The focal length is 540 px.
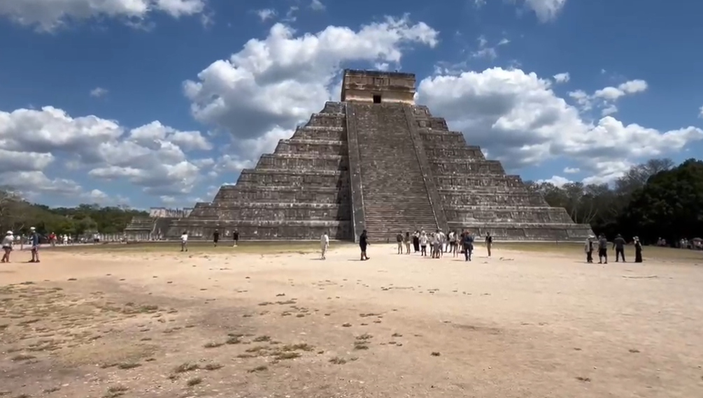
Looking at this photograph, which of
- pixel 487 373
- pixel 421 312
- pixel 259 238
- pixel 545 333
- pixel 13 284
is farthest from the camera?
pixel 259 238

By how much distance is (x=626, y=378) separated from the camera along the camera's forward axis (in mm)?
4355

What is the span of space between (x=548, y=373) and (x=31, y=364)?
4.62 meters

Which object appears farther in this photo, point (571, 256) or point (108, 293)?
point (571, 256)

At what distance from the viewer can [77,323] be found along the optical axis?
682 centimetres

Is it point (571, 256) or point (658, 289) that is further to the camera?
point (571, 256)

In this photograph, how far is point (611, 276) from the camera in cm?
1231

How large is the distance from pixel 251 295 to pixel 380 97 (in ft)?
104

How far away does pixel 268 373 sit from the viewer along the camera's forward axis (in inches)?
180

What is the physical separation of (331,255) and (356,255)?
947 mm

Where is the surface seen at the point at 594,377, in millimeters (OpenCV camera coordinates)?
(2010, 1475, 4377)

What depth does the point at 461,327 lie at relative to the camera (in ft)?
20.9

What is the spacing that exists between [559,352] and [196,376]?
3.40m

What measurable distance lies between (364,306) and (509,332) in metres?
2.37

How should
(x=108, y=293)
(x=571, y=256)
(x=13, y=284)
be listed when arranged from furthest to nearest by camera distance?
1. (x=571, y=256)
2. (x=13, y=284)
3. (x=108, y=293)

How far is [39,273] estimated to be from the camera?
13.8 meters

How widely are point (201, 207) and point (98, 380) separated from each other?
2471cm

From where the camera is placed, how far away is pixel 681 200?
36.9m

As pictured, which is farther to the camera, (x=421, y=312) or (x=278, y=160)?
(x=278, y=160)

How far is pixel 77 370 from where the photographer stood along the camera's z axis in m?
4.76

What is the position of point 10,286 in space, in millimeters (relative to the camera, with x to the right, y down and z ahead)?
(-6856, 1768, 10950)

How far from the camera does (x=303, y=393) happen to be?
4049 millimetres

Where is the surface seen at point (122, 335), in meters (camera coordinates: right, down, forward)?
(-2.58, 1.55, 6.12)
